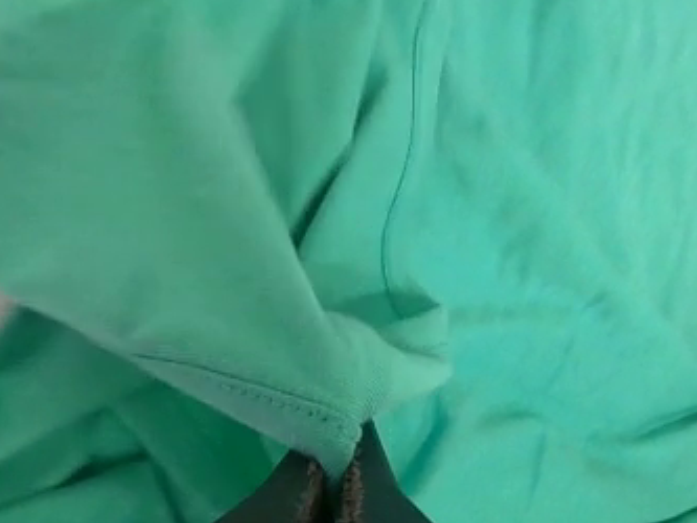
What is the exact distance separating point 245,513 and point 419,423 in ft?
0.509

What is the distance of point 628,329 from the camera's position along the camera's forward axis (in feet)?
0.941

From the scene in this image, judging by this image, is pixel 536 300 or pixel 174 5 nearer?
pixel 174 5

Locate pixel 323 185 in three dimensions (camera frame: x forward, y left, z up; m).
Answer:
(0.222, 0.007, 0.020)

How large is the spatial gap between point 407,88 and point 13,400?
132 mm

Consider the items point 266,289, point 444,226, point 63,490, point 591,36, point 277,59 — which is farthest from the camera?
point 591,36

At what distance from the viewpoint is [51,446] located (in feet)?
0.632

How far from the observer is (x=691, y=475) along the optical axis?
0.299 metres

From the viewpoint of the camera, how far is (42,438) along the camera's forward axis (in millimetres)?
192

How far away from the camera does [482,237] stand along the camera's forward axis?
0.833 feet

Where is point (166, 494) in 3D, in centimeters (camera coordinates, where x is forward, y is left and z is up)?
(20.3, 4.6, -5.9)

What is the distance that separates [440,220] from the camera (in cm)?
24.6

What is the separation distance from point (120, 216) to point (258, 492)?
8.5cm

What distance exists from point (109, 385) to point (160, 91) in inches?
2.74

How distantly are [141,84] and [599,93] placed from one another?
16.4 centimetres

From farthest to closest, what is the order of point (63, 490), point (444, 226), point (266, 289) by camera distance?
1. point (444, 226)
2. point (63, 490)
3. point (266, 289)

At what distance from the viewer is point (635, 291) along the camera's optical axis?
286 millimetres

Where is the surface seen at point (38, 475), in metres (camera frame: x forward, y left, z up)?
(0.191, 0.073, -0.050)

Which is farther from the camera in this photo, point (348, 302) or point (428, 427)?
point (428, 427)

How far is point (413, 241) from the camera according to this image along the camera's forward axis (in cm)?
24.0

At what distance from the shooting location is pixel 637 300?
0.936 feet

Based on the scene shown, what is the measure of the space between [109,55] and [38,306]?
0.193ft
